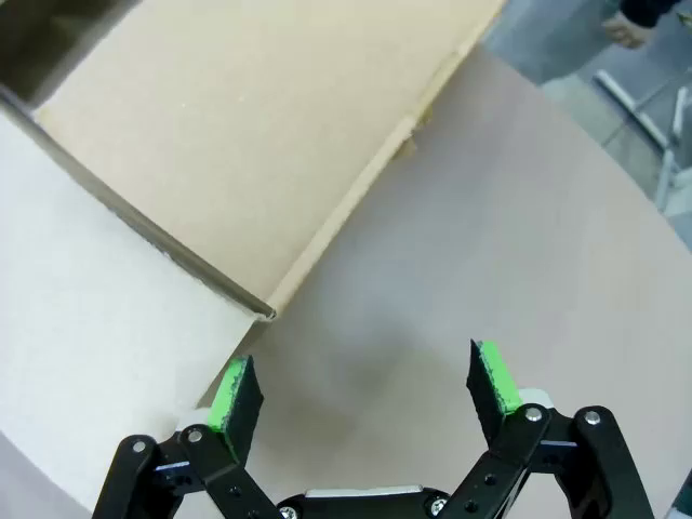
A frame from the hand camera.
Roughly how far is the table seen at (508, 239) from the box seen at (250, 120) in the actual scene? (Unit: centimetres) 20.2 centimetres
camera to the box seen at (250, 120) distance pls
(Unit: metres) 0.149 metres
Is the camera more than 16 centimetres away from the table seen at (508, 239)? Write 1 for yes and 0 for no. 1
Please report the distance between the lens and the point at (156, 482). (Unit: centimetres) 8.9 centimetres
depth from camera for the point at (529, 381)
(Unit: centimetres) 26.1 centimetres
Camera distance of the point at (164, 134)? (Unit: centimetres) 14.6 centimetres
